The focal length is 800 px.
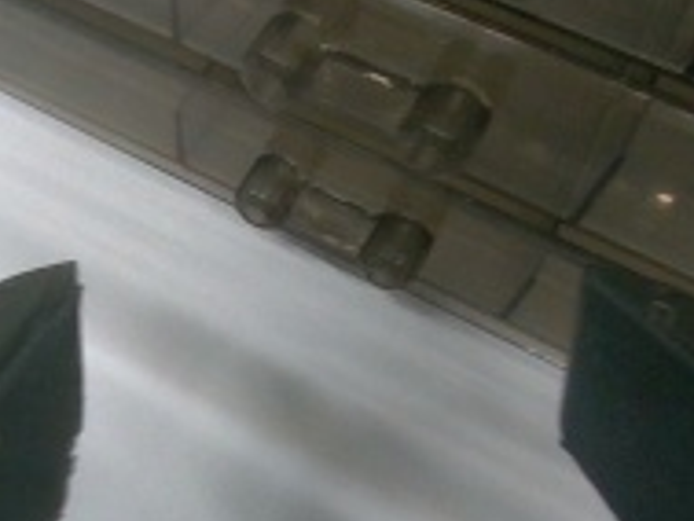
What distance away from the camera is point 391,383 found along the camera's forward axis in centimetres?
15.3

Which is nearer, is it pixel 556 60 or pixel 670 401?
pixel 670 401

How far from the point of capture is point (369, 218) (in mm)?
147

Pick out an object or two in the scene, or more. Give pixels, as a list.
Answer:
- clear bar handle (343, 86)

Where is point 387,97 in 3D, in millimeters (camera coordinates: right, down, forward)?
(6, -25, 122)

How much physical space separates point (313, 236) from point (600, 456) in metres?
0.074

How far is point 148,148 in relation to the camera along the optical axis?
6.42 inches

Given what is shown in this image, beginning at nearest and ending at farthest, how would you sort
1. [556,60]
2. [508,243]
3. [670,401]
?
[670,401] < [556,60] < [508,243]

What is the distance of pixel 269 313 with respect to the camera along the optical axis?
0.157m

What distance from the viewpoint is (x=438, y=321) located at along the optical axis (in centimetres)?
16.1

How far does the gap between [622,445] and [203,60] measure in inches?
3.48

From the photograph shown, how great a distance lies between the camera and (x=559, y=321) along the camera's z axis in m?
0.149

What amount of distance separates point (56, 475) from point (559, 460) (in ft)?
0.325

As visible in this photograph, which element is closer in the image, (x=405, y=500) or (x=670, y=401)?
(x=670, y=401)

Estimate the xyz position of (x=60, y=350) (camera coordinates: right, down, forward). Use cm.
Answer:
(-3.1, 1.0, 8.3)

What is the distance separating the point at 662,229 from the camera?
0.121m

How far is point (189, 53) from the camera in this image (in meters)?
0.135

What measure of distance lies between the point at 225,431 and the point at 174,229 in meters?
0.044
